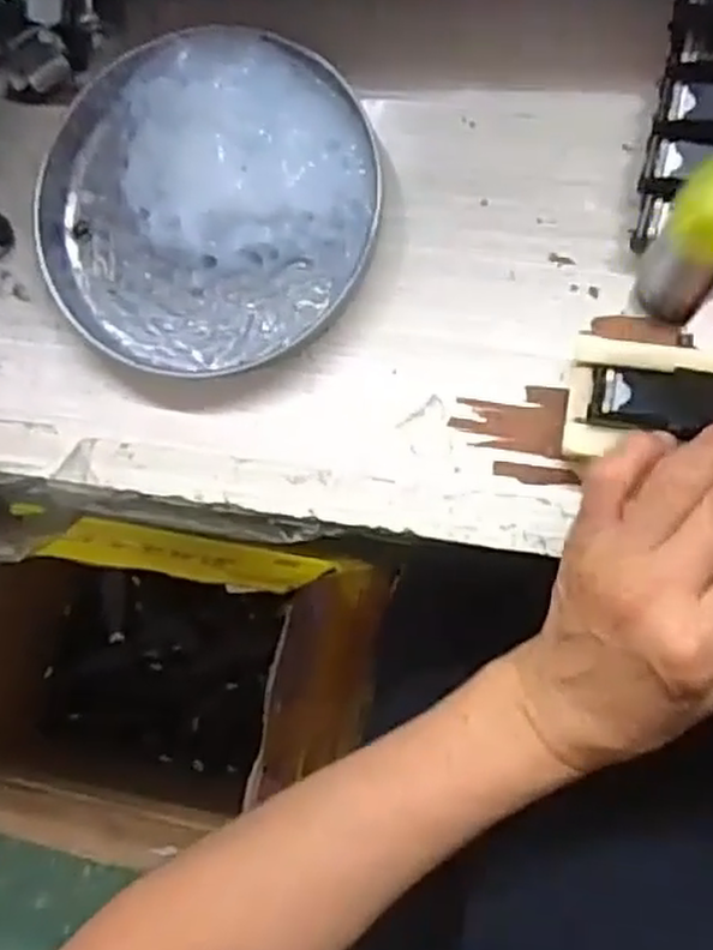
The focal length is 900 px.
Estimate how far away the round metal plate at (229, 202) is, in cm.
37.3
